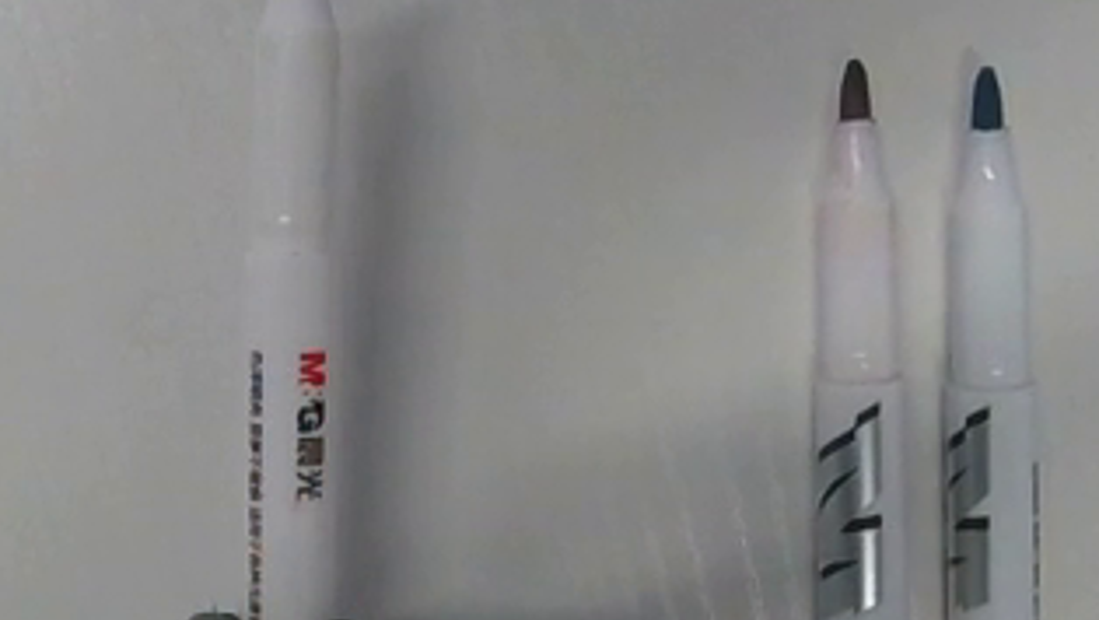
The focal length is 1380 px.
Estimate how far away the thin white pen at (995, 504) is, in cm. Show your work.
Physical size ≈ 1.0 cm
Edge pixels: (946, 504), (1037, 504)
Size in the image = 1037 - 946 = 91 px
Depth = focal length * physical size / size in the image = 1380 * 1.0 / 91 = 15.2 cm
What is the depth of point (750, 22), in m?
0.153
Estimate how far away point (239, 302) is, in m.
0.157
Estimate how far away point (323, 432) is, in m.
0.134
